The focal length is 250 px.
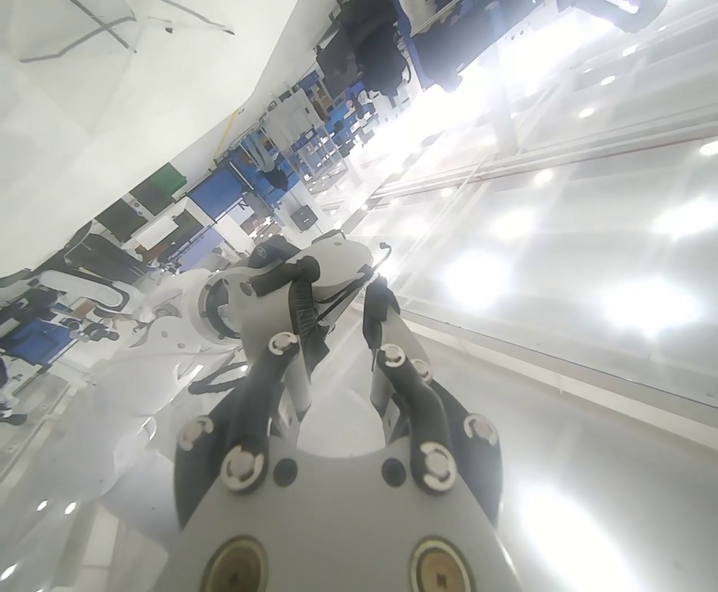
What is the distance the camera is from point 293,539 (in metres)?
0.05

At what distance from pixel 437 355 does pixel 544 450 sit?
4.138 feet

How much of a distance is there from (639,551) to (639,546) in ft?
0.10

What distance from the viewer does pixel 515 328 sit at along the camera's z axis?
7.893 ft

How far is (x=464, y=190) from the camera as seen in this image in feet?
14.05

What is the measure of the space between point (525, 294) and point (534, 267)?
0.37 metres

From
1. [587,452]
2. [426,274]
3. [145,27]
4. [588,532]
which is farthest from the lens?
[426,274]

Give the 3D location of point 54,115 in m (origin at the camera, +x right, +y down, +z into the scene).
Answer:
(-0.248, -0.152, 0.213)

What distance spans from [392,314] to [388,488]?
72 mm

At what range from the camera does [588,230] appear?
2.69 meters

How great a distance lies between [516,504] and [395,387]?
8.335 feet

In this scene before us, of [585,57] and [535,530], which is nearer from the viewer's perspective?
[535,530]

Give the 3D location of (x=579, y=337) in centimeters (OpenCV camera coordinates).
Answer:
(190.1, 35.4, 203.1)

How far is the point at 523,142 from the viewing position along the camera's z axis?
418.1 centimetres

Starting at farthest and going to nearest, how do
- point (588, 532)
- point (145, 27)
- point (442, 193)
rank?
1. point (442, 193)
2. point (588, 532)
3. point (145, 27)

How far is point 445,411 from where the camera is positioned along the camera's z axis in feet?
0.24

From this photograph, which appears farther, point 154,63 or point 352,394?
point 352,394

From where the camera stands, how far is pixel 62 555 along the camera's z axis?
333.5 cm

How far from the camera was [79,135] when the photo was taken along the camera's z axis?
256 millimetres

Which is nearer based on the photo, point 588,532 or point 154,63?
point 154,63

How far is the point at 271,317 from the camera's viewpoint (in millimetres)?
132

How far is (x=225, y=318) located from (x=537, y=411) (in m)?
2.86

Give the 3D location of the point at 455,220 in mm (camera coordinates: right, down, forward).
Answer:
(1739, -1173, 3957)
